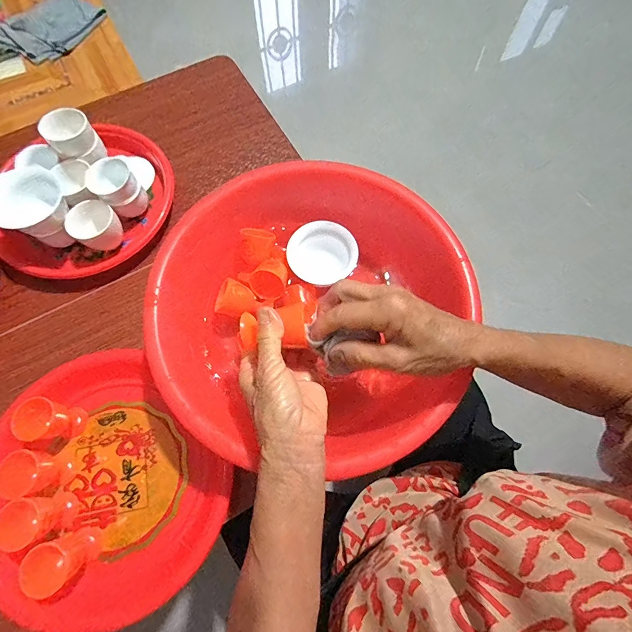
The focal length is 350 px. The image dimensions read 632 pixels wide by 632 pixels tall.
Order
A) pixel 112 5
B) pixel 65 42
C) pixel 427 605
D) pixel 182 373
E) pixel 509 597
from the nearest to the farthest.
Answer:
1. pixel 509 597
2. pixel 427 605
3. pixel 182 373
4. pixel 65 42
5. pixel 112 5

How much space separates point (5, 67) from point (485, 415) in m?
1.035

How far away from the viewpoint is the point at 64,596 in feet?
1.078

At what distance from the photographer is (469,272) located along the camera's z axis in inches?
13.67

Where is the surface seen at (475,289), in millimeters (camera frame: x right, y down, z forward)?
(158, -26, 344)

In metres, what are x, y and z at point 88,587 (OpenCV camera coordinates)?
(-0.221, 0.264, 0.337)

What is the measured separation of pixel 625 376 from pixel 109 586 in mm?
504

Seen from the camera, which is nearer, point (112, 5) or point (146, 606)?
point (146, 606)

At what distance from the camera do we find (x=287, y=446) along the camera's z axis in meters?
0.254

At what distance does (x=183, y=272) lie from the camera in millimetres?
370

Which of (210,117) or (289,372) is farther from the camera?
(210,117)

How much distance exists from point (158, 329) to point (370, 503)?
33.1 centimetres

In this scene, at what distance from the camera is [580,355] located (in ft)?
0.927

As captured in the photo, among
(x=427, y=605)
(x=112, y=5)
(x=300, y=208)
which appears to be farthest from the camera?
(x=112, y=5)

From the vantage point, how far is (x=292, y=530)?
0.251m

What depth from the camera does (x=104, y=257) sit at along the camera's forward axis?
46.9 centimetres

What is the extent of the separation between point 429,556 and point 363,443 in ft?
0.351

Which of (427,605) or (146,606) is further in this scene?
(146,606)

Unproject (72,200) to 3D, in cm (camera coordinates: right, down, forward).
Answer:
(-31.4, -15.0, 44.7)

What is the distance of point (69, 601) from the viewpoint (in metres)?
0.329

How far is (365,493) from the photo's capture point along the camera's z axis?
1.485 ft

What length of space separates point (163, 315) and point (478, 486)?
1.101 feet

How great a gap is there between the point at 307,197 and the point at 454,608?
390mm
